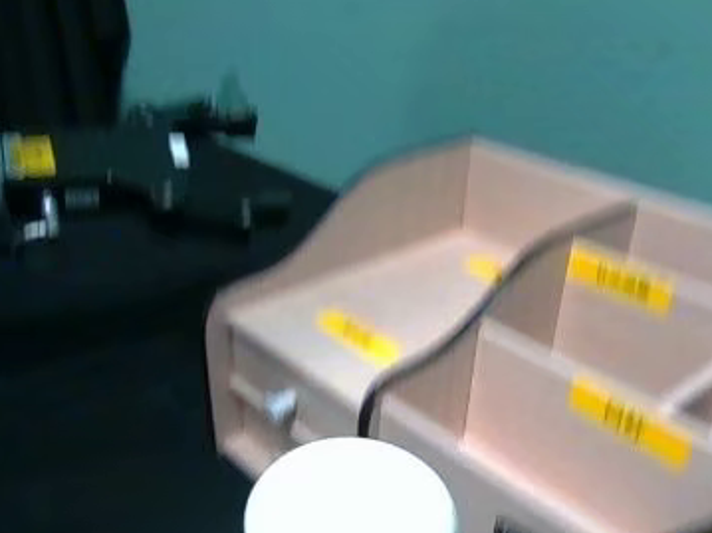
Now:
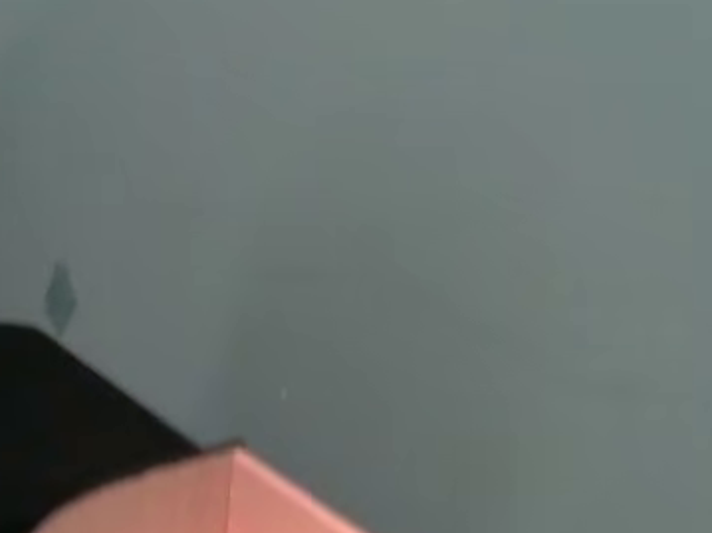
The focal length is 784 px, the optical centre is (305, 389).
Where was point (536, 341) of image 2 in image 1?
[710, 40]
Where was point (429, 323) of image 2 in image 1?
[607, 46]
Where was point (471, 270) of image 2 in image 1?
out of view
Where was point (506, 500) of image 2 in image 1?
[679, 190]
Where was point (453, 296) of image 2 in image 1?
[631, 15]
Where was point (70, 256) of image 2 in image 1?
[239, 61]
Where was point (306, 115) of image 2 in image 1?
out of view
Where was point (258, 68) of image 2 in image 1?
out of view
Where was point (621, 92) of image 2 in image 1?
out of view
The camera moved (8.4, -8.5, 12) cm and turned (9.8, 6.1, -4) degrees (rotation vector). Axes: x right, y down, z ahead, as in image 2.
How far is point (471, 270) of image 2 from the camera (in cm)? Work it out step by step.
In image 1: out of view, so can't triangulate
Depth ≈ 40.9 cm
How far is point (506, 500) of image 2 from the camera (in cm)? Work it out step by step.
In image 1: (679, 190)
Lens distortion: small
Without the rotation = (679, 190) rotated by (-9.8, -6.1, 4) degrees = (581, 355)
Disparity in y = 355 - 500 = -145 px
Pixels from centre = 355 - 389 = -34 px
Depth = (focal length * move down - pixels from centre * move ahead) / disparity = (784 * (-8.5) - (-34) * 12) / (-145) = (-6664 - (-408)) / (-145) = -6256 / (-145) = 43.1 cm
